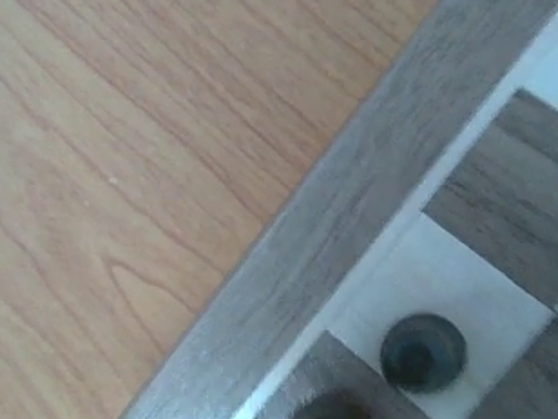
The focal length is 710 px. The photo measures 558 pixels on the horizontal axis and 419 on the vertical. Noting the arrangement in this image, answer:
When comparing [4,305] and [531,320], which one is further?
[4,305]

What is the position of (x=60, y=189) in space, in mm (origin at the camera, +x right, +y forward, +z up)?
(-58, 188, 5)

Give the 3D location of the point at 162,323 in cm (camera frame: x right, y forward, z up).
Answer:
(-2.9, 17.5, -2.8)

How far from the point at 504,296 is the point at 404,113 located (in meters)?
0.040

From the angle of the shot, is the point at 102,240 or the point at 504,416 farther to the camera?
the point at 102,240

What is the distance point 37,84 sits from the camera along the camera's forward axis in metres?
0.195

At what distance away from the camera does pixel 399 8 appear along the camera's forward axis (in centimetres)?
17.1

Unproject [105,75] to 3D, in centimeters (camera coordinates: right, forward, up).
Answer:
(-4.6, 18.9, 3.5)

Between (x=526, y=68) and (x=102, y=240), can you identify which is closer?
(x=526, y=68)

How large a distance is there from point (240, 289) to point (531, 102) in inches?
2.63

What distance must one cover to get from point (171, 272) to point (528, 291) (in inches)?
3.39

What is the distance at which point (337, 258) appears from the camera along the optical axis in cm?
14.0

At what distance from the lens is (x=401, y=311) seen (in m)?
0.135

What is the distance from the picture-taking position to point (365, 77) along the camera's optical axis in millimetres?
171

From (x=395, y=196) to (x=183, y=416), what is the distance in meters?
0.062

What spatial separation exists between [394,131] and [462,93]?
1.5 centimetres

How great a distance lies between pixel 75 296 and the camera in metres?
0.182

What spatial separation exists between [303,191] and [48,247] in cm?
7.9

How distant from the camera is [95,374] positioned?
0.177 m

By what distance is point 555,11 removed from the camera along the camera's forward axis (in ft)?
0.447

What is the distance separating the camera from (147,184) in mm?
181
